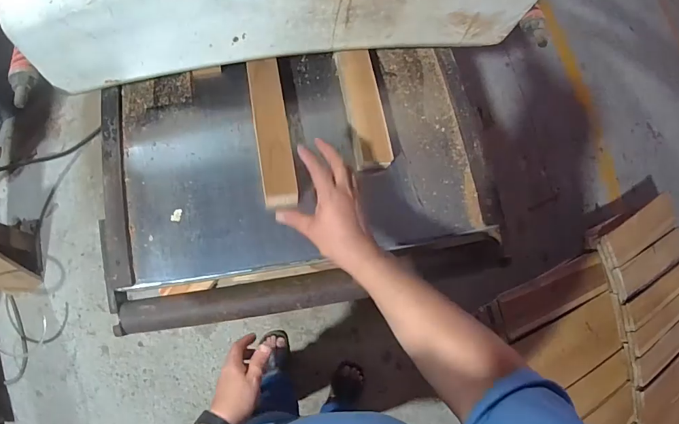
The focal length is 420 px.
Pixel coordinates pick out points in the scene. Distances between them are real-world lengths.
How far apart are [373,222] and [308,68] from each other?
12.07 inches

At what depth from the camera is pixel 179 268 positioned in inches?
24.85

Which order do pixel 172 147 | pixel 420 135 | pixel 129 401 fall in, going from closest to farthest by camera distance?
pixel 172 147
pixel 420 135
pixel 129 401

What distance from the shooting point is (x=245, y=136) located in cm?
69.4

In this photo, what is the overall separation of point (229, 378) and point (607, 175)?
6.914ft

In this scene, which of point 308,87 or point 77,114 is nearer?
point 308,87

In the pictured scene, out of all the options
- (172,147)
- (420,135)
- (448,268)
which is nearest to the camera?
(172,147)

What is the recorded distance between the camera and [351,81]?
701mm

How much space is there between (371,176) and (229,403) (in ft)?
1.389

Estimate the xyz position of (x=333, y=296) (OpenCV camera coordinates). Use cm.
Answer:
(-1.0, 13.7, 67.5)

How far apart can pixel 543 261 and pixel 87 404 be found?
6.566 ft

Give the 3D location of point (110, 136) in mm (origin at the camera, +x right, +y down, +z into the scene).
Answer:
(-394, -136, 643)

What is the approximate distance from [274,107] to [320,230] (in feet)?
0.791

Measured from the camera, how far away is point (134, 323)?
0.609 metres

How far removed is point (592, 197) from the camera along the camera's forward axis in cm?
182.1

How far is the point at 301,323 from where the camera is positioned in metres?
1.432

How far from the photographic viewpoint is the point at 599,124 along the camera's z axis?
191.5cm

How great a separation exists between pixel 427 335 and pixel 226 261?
351 millimetres

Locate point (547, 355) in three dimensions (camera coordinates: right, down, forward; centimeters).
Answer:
(70.6, 46.6, 122.1)

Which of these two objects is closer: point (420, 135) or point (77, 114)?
point (420, 135)

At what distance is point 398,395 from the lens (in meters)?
1.464

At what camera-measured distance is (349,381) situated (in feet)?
4.494

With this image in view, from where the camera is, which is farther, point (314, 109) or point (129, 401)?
point (129, 401)
